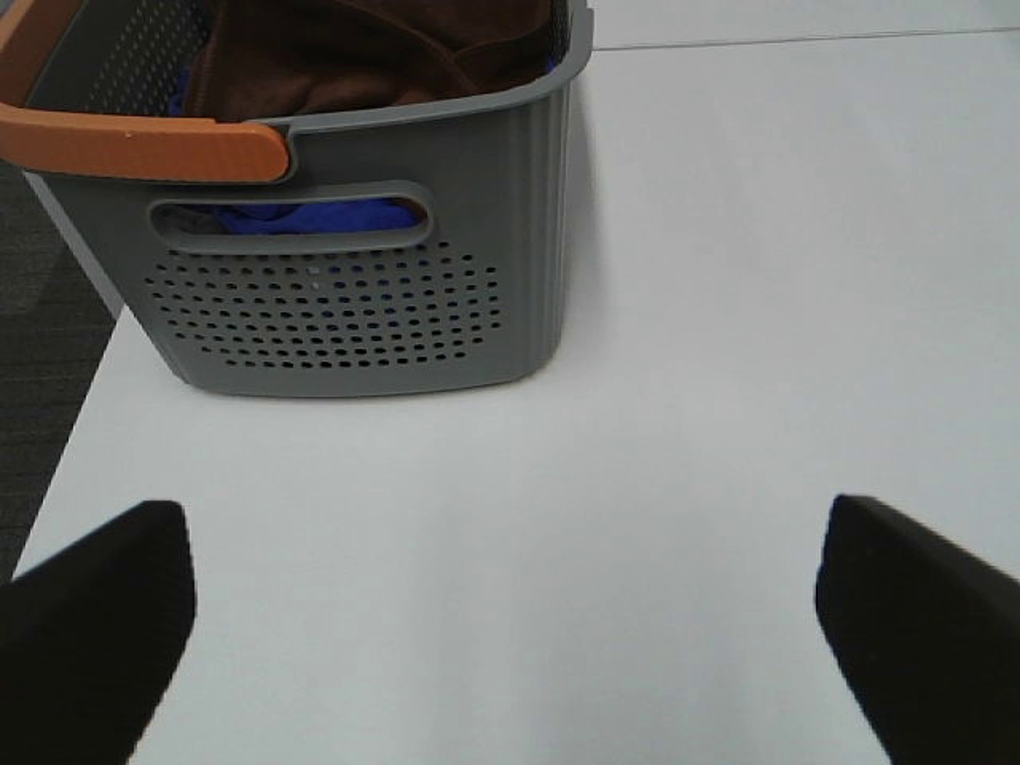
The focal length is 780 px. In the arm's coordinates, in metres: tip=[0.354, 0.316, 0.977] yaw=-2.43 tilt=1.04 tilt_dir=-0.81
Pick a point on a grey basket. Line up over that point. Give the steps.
Grey basket: pixel (343, 311)
Going straight down, the gripper lands: below the picture
Gap right in the picture ≈ -0.088 m
Gap up in the picture ≈ 0.201 m
Picture right, in the arm's axes = (cos(yaw), sin(yaw)) = (cos(-2.43), sin(-2.43)) = (-0.757, -0.653)
Picture up, in the arm's axes = (-sin(yaw), cos(yaw)) = (0.653, -0.757)
Move = gap right · picture right + gap up · picture up = -0.088 · (-0.757, -0.653) + 0.201 · (0.653, -0.757) = (0.198, -0.095) m
Goal = tip + move = (0.354, 0.316) + (0.198, -0.095) = (0.552, 0.221) m
Distance to move = √(0.198² + (-0.095)²) = 0.220 m
Lined up to begin with (within 0.02 m)? 0.220 ≥ 0.02, so no
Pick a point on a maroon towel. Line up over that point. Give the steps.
Maroon towel: pixel (368, 54)
Going straight down, the gripper lands: below the picture
Gap right in the picture ≈ -0.088 m
Gap up in the picture ≈ 0.370 m
Picture right, in the arm's axes = (cos(yaw), sin(yaw)) = (cos(-2.43), sin(-2.43)) = (-0.757, -0.653)
Picture up, in the arm's axes = (-sin(yaw), cos(yaw)) = (0.653, -0.757)
Move = gap right · picture right + gap up · picture up = -0.088 · (-0.757, -0.653) + 0.370 · (0.653, -0.757) = (0.308, -0.223) m
Goal = tip + move = (0.354, 0.316) + (0.308, -0.223) = (0.662, 0.093) m
Distance to move = √(0.308² + (-0.223)²) = 0.380 m
Lined up to begin with (within 0.02 m)? 0.380 ≥ 0.02, so no
